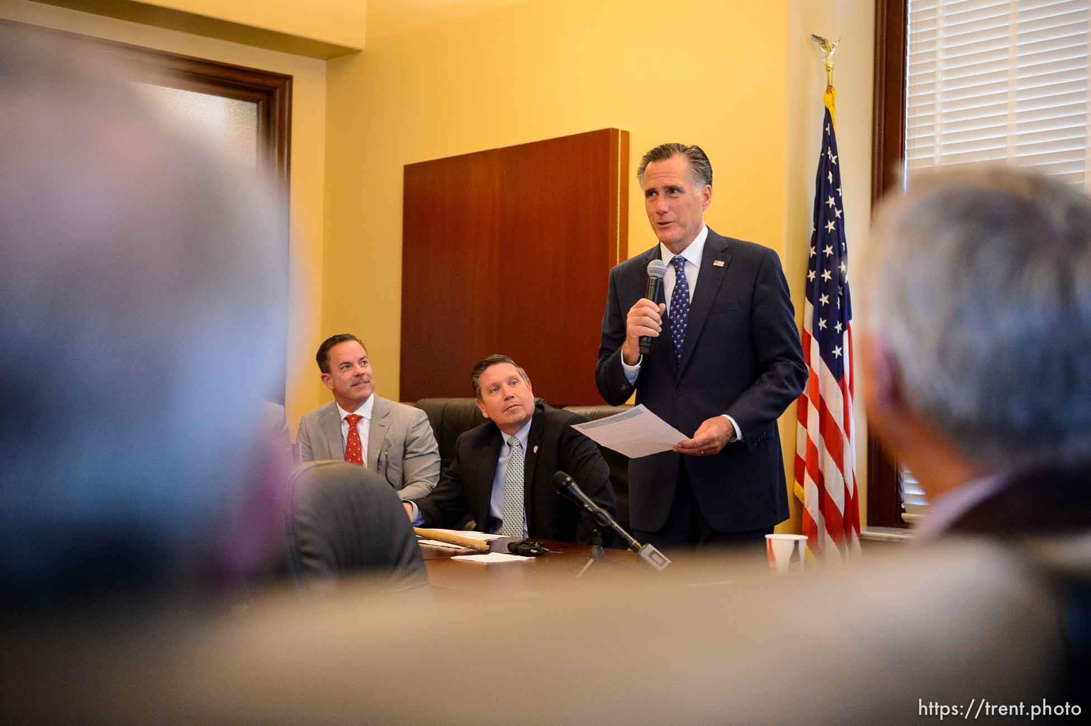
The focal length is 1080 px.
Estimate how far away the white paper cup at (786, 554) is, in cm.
245.5
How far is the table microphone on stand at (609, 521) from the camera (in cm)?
253.5
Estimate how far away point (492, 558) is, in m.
3.03
